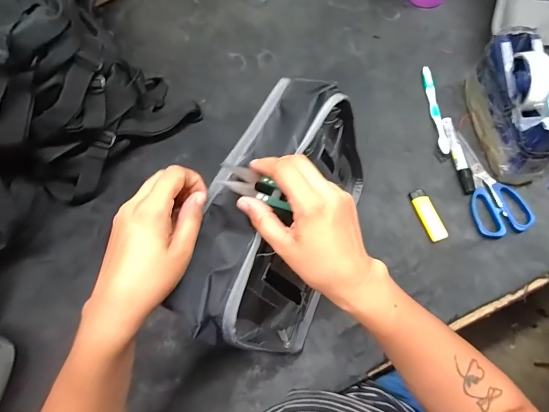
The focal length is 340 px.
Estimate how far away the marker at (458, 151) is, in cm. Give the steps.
Edge pixels: (445, 117), (471, 194)
Actual size parallel to the image plane ≈ 12.9 cm
Size in pixels = sqrt((471 - 445)^2 + (194 - 117)^2) = 81 px
Distance from the camera = focal length * actual size / size in pixels = 340 * 12.9 / 81 = 54.1 cm
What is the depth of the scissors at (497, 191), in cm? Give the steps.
Edge pixels: (458, 134), (532, 226)
Actual size parallel to the image plane ≈ 18.1 cm
Size in pixels = sqrt((532 - 458)^2 + (226 - 134)^2) = 118 px
Distance from the camera = focal length * actual size / size in pixels = 340 * 18.1 / 118 = 52.2 cm
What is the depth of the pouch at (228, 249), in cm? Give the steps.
Edge pixels: (325, 82), (226, 345)
Actual size parallel to the image plane ≈ 33.1 cm
Size in pixels = sqrt((325 - 226)^2 + (345 - 82)^2) = 281 px
Distance from the camera = focal length * actual size / size in pixels = 340 * 33.1 / 281 = 40.0 cm
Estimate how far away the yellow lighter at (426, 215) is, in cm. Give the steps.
Edge pixels: (414, 190), (441, 240)
Actual size parallel to the image plane ≈ 8.5 cm
Size in pixels = sqrt((441 - 414)^2 + (240 - 190)^2) = 57 px
Distance from the camera = focal length * actual size / size in pixels = 340 * 8.5 / 57 = 50.7 cm
